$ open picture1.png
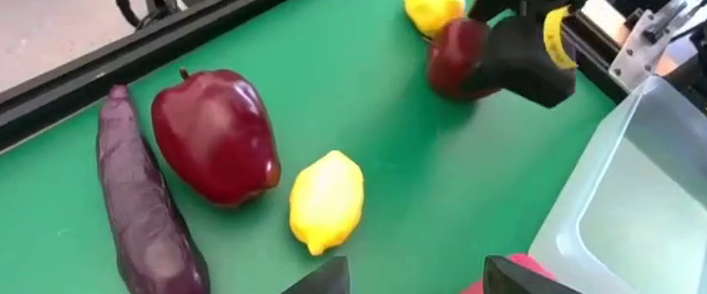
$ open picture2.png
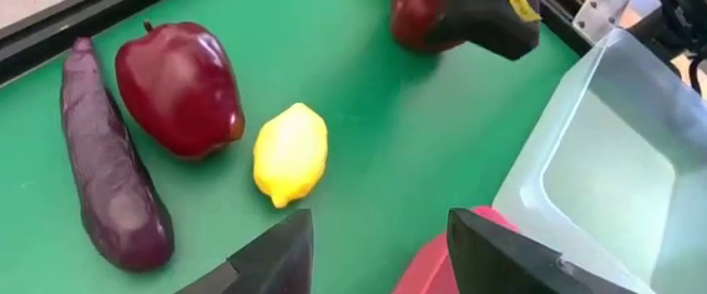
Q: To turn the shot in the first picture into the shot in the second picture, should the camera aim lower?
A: yes
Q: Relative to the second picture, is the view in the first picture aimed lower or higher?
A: higher
